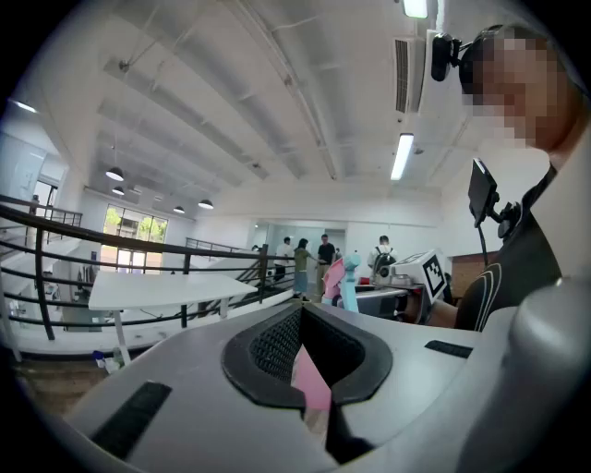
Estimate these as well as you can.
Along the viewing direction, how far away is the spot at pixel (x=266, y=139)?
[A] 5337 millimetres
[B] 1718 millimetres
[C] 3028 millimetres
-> C
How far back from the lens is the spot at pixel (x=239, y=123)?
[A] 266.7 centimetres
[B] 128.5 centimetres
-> A
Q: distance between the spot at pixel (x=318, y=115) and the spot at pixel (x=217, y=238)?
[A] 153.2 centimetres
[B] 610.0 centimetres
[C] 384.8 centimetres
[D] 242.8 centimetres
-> B
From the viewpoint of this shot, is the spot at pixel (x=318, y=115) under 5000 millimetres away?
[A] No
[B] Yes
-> B
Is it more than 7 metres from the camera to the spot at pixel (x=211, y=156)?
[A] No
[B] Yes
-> A
